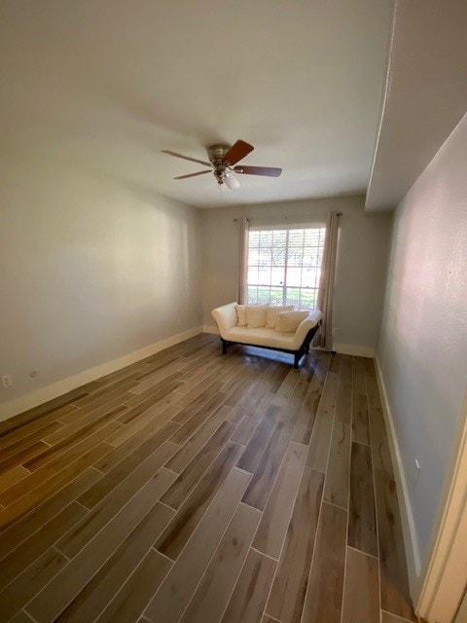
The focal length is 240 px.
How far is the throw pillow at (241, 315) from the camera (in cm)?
412.5
